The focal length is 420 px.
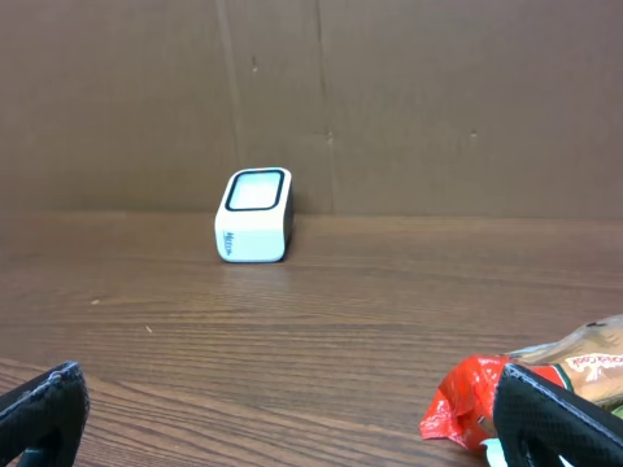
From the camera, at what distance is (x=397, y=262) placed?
20.15 inches

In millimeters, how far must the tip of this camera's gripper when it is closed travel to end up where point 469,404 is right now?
201

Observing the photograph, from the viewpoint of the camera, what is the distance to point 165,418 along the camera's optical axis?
32.4 cm

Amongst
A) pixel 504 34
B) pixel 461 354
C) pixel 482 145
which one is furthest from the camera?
pixel 482 145

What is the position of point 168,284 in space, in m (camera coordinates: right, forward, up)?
(-0.177, 0.510, -0.063)

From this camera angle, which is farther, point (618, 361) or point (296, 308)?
point (296, 308)

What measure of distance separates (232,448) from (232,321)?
0.15 meters

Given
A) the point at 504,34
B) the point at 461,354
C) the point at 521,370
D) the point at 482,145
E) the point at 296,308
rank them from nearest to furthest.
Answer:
the point at 521,370, the point at 461,354, the point at 296,308, the point at 504,34, the point at 482,145

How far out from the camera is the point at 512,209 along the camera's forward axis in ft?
1.94

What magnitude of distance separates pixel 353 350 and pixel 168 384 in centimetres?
16.5

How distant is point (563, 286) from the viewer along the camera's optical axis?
1.442ft

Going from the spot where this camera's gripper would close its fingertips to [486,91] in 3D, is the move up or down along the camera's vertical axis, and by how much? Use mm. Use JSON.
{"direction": "up", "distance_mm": 213}

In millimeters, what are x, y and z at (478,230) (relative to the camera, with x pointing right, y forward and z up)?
(219, 567, 4)

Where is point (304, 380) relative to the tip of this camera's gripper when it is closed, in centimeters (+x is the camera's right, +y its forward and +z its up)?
(-0.1, 25.5, -8.8)

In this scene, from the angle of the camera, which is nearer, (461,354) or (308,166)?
(461,354)

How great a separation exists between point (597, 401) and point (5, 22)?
37.16 inches

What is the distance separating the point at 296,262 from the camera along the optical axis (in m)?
0.53

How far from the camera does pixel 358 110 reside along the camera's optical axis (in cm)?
59.2

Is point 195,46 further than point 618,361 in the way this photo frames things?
Yes

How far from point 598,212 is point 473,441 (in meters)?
0.43

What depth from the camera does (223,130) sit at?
0.66 metres

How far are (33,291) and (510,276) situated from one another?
581 mm

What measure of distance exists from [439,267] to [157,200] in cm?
51.5

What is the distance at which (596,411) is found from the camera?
72mm

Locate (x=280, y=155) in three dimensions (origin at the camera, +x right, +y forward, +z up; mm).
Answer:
(-48, 651, 122)

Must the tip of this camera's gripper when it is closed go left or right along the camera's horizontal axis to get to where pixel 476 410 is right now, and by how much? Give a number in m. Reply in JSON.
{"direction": "right", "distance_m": 0.102}

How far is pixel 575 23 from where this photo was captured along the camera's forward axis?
486 mm
